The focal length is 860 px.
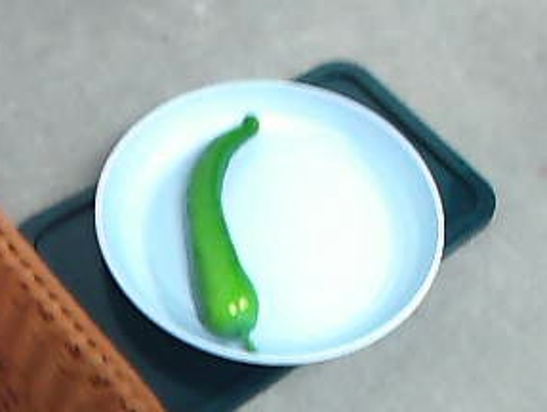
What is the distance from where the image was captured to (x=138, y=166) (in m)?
0.543

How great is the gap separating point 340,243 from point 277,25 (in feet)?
0.652

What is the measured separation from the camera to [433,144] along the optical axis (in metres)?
0.585

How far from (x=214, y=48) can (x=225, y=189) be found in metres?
0.130

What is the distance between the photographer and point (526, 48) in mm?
661

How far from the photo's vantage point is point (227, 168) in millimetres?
561

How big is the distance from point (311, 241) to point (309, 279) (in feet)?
0.092

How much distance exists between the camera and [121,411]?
1.288 ft

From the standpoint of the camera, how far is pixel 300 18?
2.164ft

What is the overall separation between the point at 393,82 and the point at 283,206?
0.144m

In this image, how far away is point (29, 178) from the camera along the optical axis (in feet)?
1.795

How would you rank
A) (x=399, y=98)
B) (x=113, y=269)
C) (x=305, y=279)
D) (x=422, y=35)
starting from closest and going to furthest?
(x=113, y=269)
(x=305, y=279)
(x=399, y=98)
(x=422, y=35)

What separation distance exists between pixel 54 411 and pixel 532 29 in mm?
460

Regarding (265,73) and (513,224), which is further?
(265,73)

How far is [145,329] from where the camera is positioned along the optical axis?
0.482 metres

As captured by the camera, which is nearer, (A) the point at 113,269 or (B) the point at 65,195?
(A) the point at 113,269

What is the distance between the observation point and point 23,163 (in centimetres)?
55.4

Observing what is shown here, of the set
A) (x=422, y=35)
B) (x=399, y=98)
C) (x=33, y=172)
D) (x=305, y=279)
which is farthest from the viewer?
(x=422, y=35)

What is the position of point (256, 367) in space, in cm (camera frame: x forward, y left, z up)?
(47.2, 1.0, -8.8)

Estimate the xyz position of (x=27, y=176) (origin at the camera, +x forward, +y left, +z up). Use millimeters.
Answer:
(548, 148, 17)

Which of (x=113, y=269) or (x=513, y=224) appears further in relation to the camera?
(x=513, y=224)

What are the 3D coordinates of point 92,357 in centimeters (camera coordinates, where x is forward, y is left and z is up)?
(40.5, 8.3, -7.0)

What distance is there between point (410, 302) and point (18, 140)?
0.266 meters
